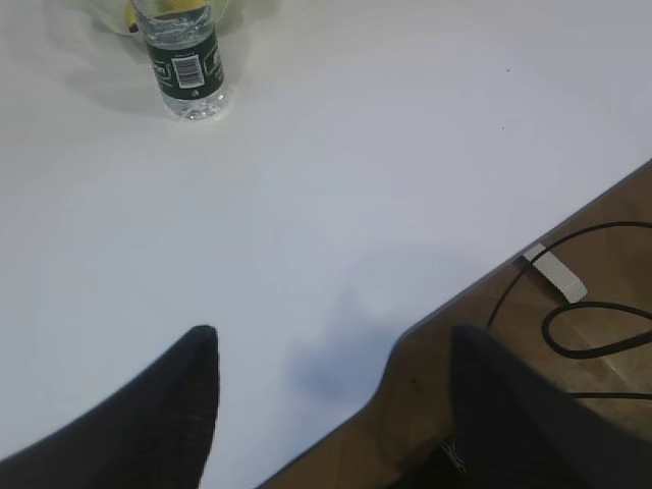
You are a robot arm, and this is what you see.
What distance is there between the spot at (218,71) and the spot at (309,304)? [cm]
22.5
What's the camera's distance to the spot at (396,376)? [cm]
35.4
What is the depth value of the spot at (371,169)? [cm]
44.3
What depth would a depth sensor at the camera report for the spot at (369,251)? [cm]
39.7
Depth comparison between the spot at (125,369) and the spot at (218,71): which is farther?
spot at (218,71)
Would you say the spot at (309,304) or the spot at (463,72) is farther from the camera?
spot at (463,72)
